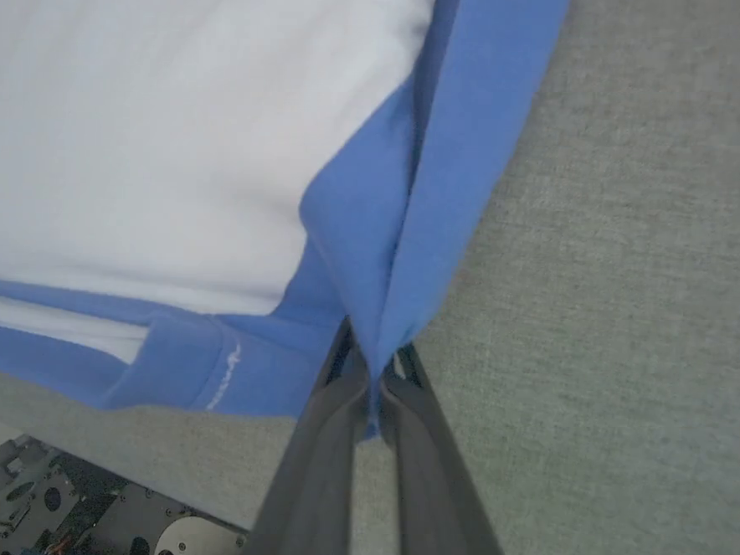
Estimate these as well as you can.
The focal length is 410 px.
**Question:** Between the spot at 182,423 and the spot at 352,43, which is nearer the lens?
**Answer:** spot at 352,43

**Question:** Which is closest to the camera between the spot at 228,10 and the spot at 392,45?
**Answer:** spot at 392,45

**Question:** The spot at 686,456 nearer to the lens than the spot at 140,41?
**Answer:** Yes

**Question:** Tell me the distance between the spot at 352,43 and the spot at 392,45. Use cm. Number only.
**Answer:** 1.2

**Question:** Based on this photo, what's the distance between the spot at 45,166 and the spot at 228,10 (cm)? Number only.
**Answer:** 9.8

